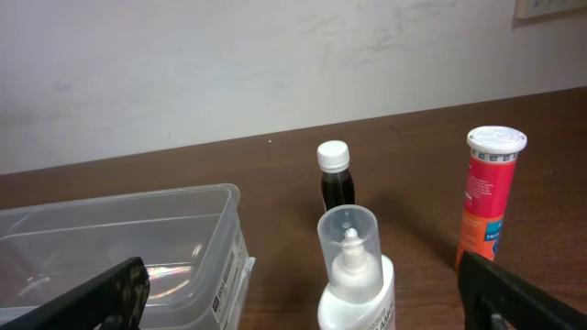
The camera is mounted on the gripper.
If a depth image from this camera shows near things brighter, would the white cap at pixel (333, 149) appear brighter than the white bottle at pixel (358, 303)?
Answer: no
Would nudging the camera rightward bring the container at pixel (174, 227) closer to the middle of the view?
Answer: no
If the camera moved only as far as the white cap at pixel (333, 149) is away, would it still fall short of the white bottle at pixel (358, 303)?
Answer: no
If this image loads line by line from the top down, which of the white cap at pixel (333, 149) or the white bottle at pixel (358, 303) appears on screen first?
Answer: the white cap
